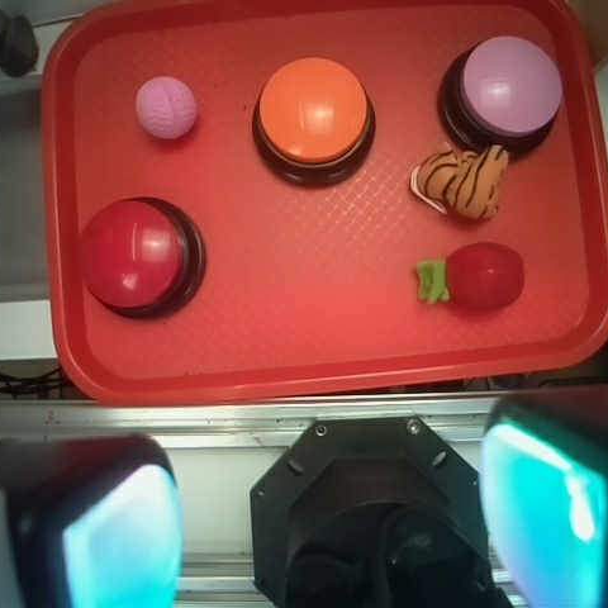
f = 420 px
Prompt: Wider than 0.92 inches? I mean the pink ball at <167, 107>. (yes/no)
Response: yes

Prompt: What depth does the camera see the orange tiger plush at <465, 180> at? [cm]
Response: approximately 27.0 centimetres

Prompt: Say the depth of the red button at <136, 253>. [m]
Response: approximately 0.266 metres

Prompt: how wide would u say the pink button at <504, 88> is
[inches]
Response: approximately 2.8 inches

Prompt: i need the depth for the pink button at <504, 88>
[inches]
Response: approximately 10.8 inches

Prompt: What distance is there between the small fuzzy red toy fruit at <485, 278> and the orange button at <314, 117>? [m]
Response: approximately 0.152 metres

